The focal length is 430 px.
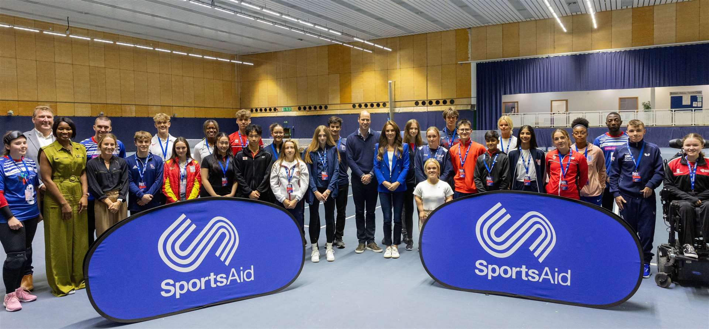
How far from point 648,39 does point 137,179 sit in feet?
74.0

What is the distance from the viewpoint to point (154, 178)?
4.79 meters

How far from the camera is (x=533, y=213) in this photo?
3.73 m

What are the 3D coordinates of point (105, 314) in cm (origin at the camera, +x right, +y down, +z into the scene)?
(-192, 115, 331)

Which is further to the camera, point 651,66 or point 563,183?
point 651,66

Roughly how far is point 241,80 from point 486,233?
1165 inches

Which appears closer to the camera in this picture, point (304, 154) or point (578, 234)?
point (578, 234)

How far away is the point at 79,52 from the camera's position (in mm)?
22984

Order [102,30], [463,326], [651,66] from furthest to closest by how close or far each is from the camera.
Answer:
[102,30], [651,66], [463,326]

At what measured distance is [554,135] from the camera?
4.69m

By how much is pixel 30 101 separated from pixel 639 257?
86.0 ft

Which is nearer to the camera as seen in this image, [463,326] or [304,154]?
[463,326]

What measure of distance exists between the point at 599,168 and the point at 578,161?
501mm

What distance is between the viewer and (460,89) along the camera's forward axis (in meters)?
23.8

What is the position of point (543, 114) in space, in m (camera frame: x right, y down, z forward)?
(9.25, -2.47, 21.06)

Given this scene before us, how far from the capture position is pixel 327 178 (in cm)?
570

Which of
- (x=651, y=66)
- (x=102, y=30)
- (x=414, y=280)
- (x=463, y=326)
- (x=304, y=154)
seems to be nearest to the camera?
(x=463, y=326)

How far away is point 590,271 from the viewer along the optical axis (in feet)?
11.7

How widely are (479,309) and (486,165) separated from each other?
5.87ft

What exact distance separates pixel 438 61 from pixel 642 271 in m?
22.0

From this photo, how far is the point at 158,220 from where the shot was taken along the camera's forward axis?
347cm

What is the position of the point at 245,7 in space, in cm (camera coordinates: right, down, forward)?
(-460, -665, 1817)

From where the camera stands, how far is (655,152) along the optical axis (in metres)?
4.68
